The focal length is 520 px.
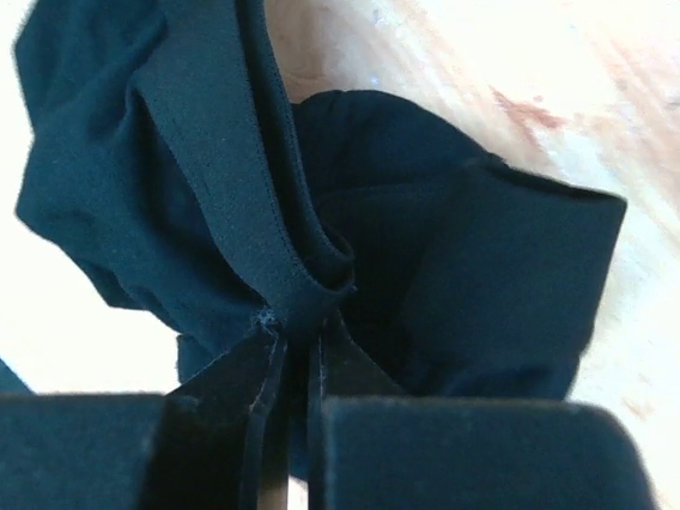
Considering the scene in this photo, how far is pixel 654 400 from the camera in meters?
0.181

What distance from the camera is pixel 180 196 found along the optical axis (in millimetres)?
142

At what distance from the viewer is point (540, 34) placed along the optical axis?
0.523ft

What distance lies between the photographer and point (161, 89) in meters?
0.128

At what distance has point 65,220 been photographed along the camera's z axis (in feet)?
0.499

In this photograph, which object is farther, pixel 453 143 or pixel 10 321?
pixel 10 321

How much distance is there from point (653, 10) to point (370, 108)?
9.2 cm

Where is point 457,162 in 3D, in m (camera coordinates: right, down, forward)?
(0.035, -0.027, 0.152)

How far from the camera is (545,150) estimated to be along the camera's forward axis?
0.166m

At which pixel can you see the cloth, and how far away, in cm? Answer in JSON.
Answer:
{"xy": [184, 149], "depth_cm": 12.5}

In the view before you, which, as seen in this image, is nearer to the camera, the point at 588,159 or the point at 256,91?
the point at 256,91

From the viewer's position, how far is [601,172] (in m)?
0.167

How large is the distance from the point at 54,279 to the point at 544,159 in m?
0.176

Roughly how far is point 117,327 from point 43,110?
0.079m

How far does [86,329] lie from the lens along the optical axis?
7.40 inches

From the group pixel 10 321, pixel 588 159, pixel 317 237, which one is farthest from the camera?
pixel 10 321

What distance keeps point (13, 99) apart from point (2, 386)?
0.360 ft

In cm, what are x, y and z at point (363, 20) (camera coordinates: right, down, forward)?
(0.7, -7.5, 16.1)
